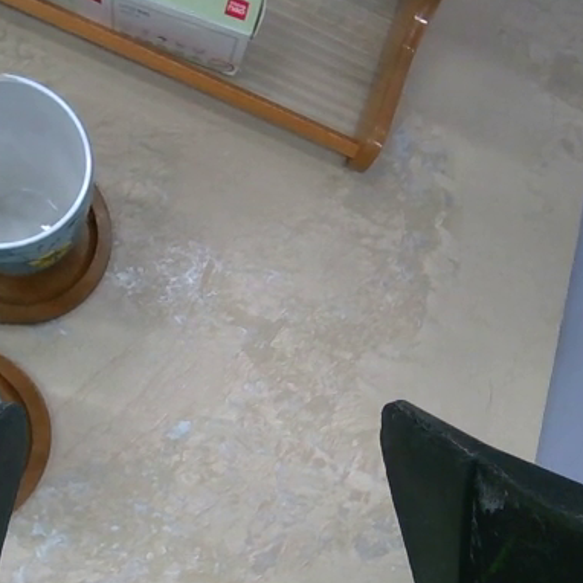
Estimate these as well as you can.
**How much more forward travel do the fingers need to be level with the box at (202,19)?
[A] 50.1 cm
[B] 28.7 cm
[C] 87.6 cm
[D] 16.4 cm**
[B]

